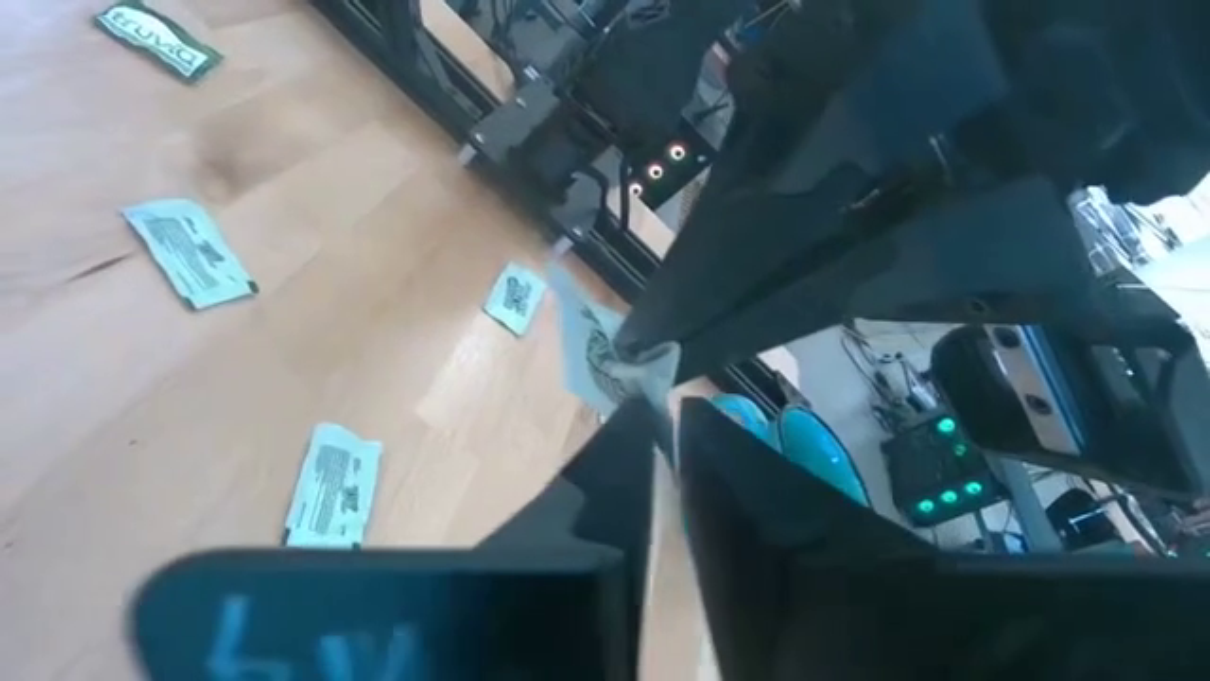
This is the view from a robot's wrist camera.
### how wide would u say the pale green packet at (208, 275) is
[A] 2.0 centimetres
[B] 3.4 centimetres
[B]

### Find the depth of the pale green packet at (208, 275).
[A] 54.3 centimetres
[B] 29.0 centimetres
[B]

